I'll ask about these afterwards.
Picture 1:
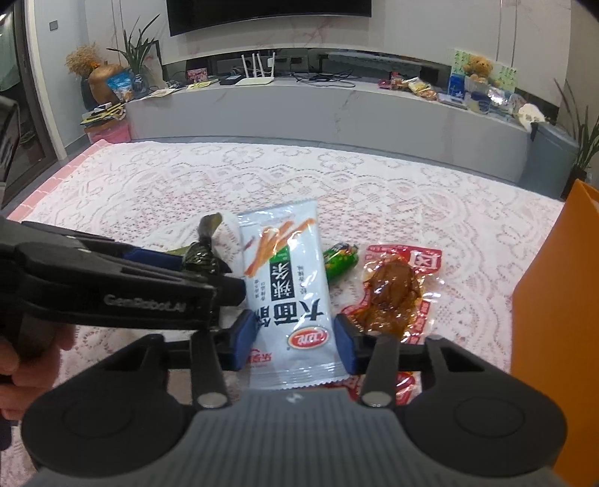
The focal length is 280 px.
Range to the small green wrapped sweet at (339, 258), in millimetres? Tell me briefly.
198 mm, roughly.

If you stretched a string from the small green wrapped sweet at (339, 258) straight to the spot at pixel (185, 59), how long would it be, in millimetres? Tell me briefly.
I get 1892 mm.

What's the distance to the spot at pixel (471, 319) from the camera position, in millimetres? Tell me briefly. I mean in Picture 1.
Looks like 174 mm.

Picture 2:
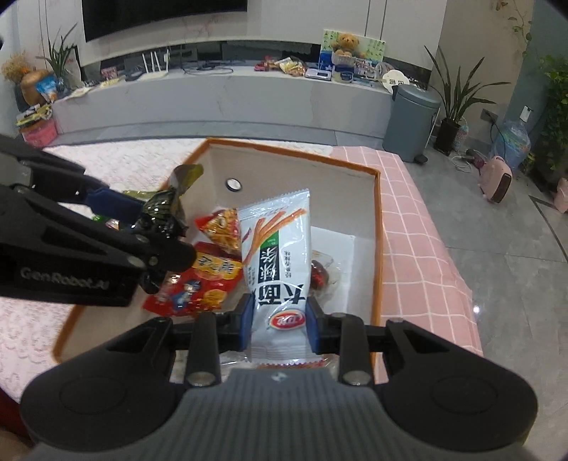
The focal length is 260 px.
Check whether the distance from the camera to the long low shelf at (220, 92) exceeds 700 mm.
yes

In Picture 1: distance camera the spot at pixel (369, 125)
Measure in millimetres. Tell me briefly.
That's 1206 mm.

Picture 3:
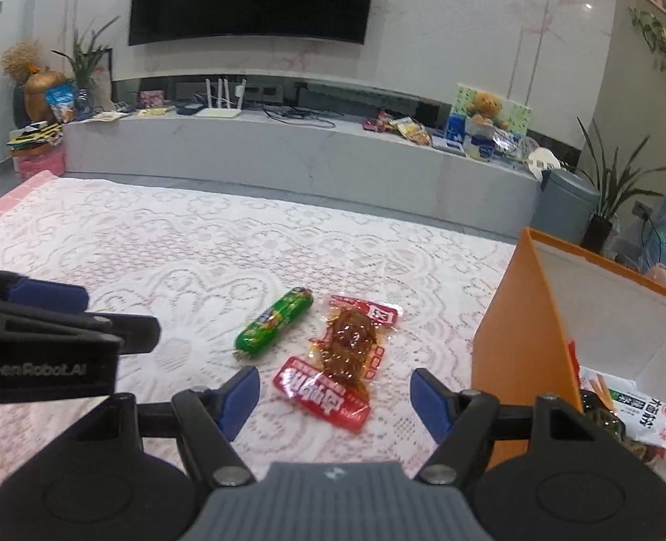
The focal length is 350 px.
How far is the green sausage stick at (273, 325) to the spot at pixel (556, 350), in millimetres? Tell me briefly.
Just about 189 mm.

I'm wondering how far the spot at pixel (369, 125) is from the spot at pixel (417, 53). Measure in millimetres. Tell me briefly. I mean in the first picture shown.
The distance is about 509 mm.

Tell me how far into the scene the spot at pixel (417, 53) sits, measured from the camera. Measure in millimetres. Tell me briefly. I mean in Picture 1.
Estimated at 1060 mm.

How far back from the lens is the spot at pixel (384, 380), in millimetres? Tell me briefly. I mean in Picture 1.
It's 64 mm away.

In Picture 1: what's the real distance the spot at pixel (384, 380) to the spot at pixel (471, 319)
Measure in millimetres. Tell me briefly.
154 mm

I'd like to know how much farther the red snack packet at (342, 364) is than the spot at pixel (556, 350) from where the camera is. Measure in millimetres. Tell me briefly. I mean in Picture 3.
107 mm more distance.

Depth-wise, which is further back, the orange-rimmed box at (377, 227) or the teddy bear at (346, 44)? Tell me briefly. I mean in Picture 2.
Looks like the teddy bear.

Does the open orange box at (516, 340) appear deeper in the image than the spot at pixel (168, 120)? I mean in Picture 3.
no

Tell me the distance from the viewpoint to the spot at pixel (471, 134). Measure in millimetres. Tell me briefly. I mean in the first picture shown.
About 1037 mm.

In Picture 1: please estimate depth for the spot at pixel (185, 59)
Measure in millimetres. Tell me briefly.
1400 mm from the camera.

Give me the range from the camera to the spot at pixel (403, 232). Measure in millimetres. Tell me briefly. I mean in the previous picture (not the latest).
Around 377 mm.

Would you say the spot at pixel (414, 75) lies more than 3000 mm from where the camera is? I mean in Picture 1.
no

